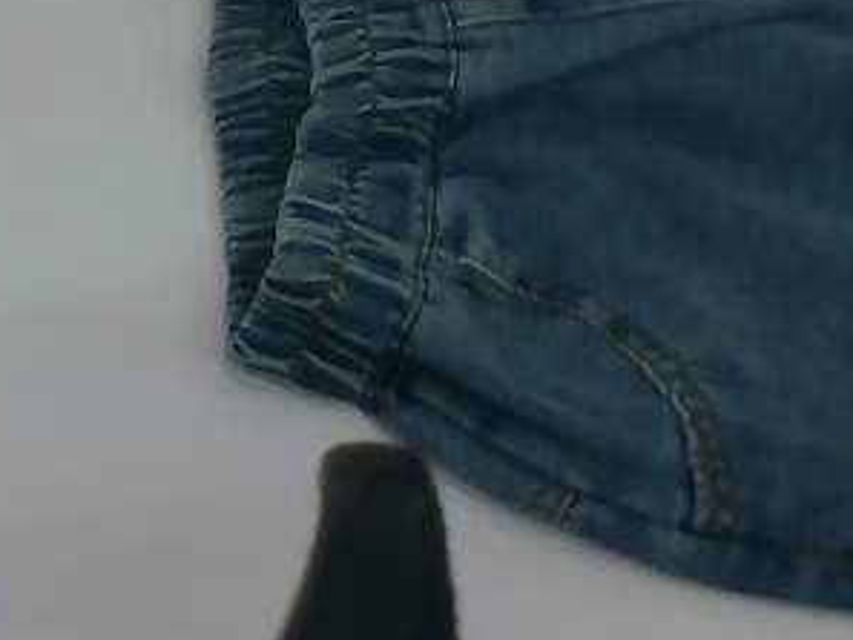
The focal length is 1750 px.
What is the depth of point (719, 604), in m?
0.440
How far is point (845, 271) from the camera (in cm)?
47.9
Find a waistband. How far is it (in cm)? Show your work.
Position in the image: (328, 50)
Opposite edges: (211, 93), (452, 90)
Size in the image = √((452 − 211)² + (93 − 90)²) = 241 px
Physical size ≈ 7.0 cm
Distance = focal length × physical size ÷ size in the image = 1750 × 7.0 ÷ 241 = 50.8 cm
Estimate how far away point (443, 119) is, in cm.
50.3
